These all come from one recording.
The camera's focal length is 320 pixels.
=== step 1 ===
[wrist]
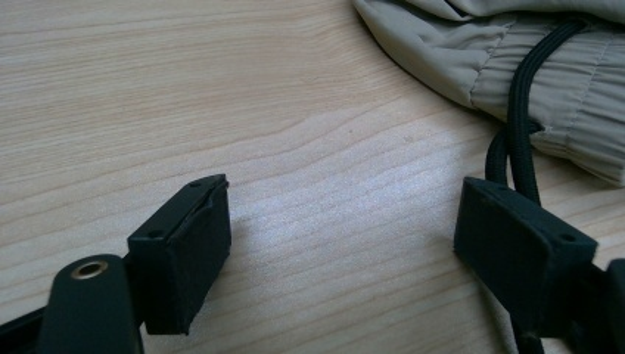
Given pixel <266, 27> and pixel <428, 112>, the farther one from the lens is pixel <266, 27>.
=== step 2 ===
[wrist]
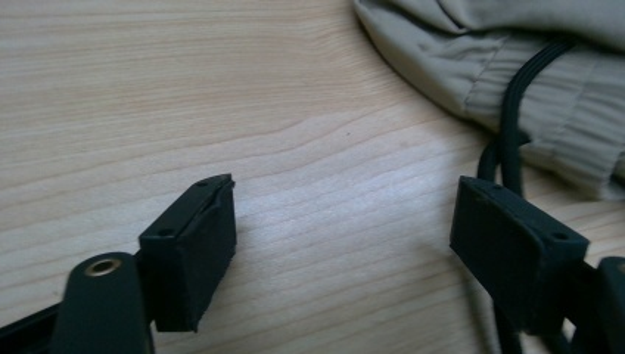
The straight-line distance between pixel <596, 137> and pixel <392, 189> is seven centimetres.
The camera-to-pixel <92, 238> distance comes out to ten centimetres.
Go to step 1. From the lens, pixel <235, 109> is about thirteen centimetres away.
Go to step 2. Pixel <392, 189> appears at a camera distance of twelve centimetres.
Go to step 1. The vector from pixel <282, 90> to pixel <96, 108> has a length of eight centimetres.
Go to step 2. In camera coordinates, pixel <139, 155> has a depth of twelve centimetres.
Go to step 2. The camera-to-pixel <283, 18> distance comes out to sixteen centimetres.
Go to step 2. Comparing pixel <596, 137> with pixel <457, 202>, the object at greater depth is pixel <596, 137>.
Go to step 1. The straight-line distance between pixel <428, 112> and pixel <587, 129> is five centimetres.
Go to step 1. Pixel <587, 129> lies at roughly eleven centimetres from the camera.
